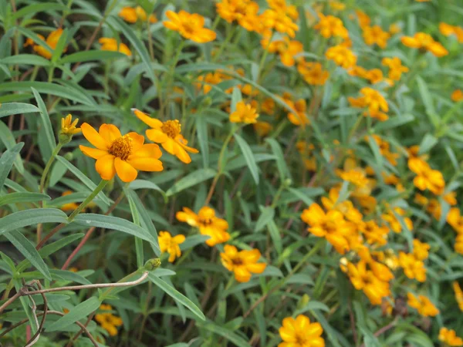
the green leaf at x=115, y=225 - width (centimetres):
0.6
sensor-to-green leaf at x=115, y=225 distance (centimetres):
41.7
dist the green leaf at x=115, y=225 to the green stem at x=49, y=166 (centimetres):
4.6
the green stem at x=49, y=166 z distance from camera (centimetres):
42.6
